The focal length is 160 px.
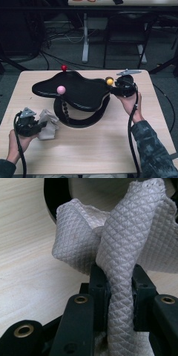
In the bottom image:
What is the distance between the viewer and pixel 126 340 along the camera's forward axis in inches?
3.13

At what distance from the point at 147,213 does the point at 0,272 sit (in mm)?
182

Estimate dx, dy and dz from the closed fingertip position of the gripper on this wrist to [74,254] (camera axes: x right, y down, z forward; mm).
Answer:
(-28, -17, 6)

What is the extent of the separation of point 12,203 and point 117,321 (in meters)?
0.250

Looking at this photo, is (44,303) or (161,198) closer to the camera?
(161,198)

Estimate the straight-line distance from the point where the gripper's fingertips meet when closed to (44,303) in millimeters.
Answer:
101

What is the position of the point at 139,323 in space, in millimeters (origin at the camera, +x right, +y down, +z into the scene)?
(26, 28, 80)

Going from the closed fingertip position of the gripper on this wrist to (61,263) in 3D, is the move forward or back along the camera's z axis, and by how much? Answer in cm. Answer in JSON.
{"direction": "forward", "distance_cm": 9.3}

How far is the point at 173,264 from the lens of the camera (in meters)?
0.112

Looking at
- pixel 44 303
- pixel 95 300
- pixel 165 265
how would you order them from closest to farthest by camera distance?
pixel 95 300, pixel 165 265, pixel 44 303

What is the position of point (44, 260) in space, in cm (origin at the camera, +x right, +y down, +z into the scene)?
(-5.5, -0.8, 20.7)

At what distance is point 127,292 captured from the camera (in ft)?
0.269

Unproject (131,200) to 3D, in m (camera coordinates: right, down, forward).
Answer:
(0.022, -0.035, 0.083)

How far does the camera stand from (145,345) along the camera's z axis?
0.086m

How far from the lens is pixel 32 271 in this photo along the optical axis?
20.0cm

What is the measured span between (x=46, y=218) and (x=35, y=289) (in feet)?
0.361

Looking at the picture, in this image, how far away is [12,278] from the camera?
19.5 centimetres

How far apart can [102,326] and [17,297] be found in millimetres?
134

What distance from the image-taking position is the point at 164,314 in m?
0.061

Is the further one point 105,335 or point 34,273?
point 34,273

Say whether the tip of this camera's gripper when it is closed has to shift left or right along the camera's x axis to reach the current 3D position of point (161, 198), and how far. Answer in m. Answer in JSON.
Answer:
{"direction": "right", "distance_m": 0.021}

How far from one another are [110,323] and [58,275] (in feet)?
0.415

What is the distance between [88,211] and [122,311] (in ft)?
0.264

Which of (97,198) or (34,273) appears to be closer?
(34,273)

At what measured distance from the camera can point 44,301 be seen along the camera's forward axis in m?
0.182

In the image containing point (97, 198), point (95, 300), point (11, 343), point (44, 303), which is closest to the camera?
point (11, 343)

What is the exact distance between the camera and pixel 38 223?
0.774 feet
